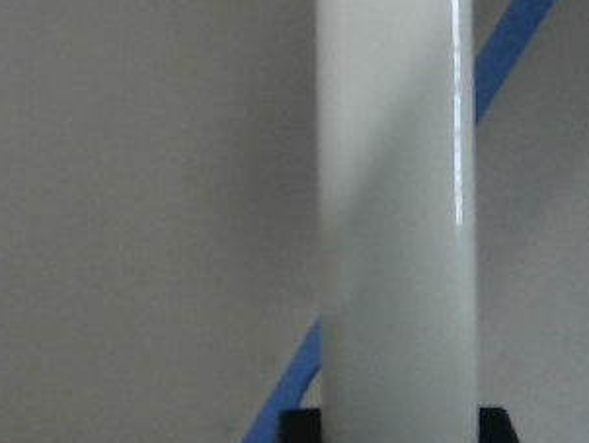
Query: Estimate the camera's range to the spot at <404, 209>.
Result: 5.0 in
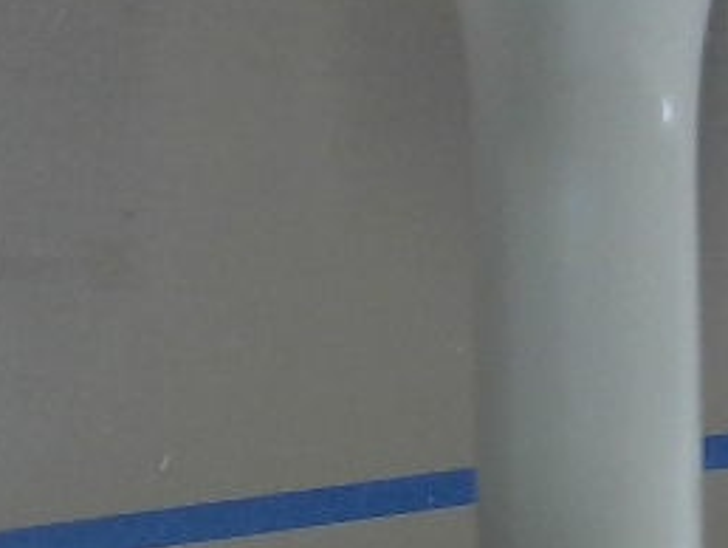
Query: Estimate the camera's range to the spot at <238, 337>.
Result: 10.5 in
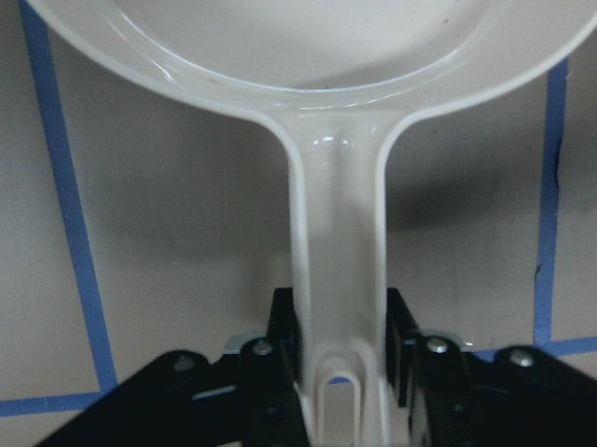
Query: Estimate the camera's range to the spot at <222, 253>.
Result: 8.4 in
